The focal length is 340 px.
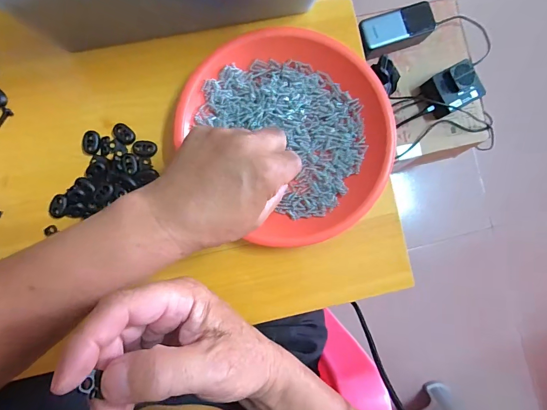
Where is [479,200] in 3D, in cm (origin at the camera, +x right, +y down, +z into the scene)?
(51.3, -1.1, 85.7)

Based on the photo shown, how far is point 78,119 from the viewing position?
1.064 feet

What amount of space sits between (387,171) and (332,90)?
9.6cm

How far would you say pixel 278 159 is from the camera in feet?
0.821

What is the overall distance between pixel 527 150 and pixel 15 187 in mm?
2021

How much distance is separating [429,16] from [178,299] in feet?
2.112

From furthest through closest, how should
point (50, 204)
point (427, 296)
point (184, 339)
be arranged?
point (427, 296), point (50, 204), point (184, 339)

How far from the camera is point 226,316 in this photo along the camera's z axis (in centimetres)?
21.5

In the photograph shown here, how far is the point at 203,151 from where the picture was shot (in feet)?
0.806

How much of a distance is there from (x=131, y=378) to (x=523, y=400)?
1034 mm

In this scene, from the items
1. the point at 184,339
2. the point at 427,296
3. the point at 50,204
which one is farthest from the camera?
the point at 427,296

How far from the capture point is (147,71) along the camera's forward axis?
0.334 meters

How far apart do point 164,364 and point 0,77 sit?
1.043 ft

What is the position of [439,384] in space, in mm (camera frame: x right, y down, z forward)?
(394, 425, 814)

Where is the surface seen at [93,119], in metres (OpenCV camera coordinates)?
(-0.171, -0.081, 0.326)

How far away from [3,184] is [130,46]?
175 millimetres

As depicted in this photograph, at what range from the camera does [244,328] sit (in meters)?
0.217

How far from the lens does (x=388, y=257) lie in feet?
1.112

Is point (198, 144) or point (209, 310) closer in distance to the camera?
point (209, 310)

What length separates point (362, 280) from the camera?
339 mm

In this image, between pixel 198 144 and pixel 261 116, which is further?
pixel 261 116

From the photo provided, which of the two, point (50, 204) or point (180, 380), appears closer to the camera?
point (180, 380)

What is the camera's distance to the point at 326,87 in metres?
0.336
